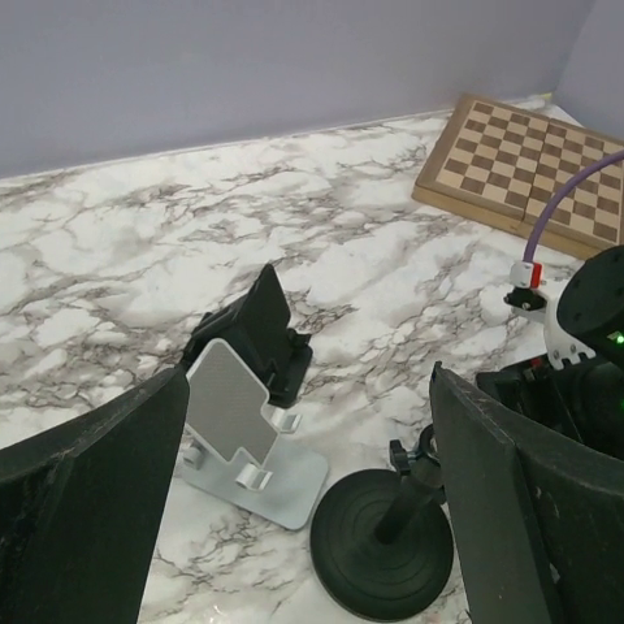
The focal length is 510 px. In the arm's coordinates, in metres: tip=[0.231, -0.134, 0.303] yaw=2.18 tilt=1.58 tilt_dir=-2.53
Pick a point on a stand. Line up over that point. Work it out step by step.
Stand: pixel (284, 488)
Spot straight below the gripper: (279, 601)
Error right in the image ~ -0.001 m
Error up in the image ~ 0.080 m
Image right, in the arm's axes = (cos(yaw), sin(yaw)) = (cos(2.18), sin(2.18)) = (-0.572, 0.820)
Image up, in the arm's axes = (-sin(yaw), cos(yaw)) = (-0.820, -0.572)
Move = error right * image right + error up * image up = -0.001 * (-0.572, 0.820) + 0.080 * (-0.820, -0.572) = (-0.065, -0.047) m
New position = tip + move = (0.231, -0.134) + (-0.065, -0.047) = (0.166, -0.181) m
Distance to move = sqrt((-0.065)**2 + (-0.047)**2) = 0.080 m
Lined up to begin with (within 0.02 m)? 0.080 >= 0.02, so no
